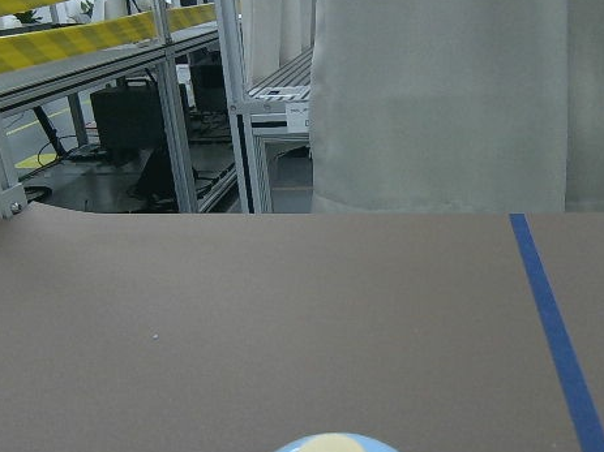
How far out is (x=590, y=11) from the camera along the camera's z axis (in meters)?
0.863

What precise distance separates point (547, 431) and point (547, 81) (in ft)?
2.389

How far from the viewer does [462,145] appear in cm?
96.6

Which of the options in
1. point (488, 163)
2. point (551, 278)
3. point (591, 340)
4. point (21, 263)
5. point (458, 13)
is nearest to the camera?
point (591, 340)

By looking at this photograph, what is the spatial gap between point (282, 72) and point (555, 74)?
62.6cm

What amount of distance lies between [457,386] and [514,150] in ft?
2.410

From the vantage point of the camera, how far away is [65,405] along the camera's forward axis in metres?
0.276

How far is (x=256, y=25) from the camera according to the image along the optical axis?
3.884ft

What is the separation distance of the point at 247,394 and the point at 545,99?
0.743 meters

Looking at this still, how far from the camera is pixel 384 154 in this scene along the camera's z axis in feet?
3.257

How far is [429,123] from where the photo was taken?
96.7cm

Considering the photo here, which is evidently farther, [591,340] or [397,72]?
[397,72]

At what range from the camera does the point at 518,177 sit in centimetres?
93.0

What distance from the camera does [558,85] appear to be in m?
0.842

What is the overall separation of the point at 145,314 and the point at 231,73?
73.4 cm

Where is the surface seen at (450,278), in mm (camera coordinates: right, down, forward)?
(86, 30, 347)

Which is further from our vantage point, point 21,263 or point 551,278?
point 21,263

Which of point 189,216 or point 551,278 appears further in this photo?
point 189,216

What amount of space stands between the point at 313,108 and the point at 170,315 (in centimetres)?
69.4

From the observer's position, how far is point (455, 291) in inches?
13.15

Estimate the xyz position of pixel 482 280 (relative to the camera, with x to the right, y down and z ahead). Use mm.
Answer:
(102, 31, 341)

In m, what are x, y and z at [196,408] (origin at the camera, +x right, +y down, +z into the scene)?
(-0.045, 0.079, 0.265)

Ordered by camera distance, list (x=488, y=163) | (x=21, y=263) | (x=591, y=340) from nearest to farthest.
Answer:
(x=591, y=340), (x=21, y=263), (x=488, y=163)
